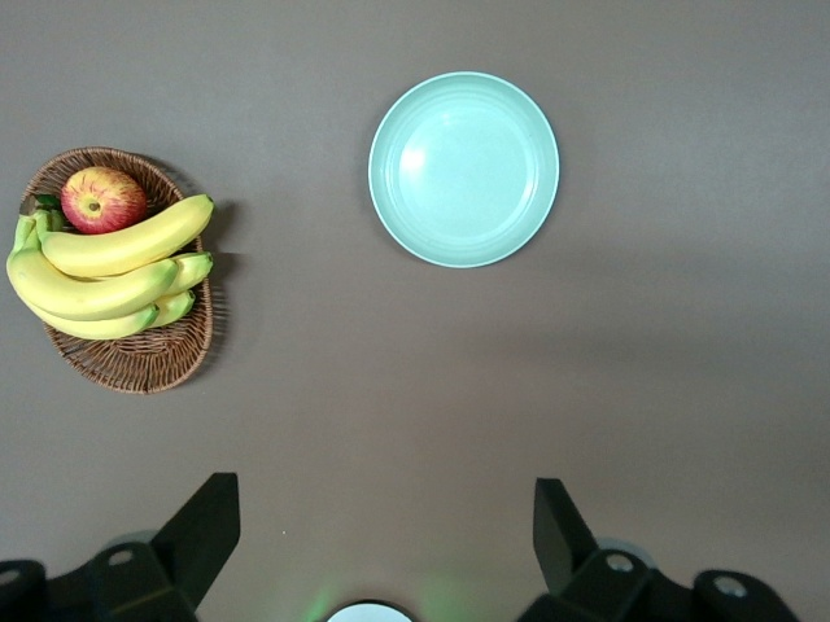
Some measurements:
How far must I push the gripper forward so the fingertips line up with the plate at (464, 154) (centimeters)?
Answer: 39.2 centimeters
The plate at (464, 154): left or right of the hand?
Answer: right
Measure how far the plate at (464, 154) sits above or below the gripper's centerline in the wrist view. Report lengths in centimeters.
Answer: 20.2 centimeters up
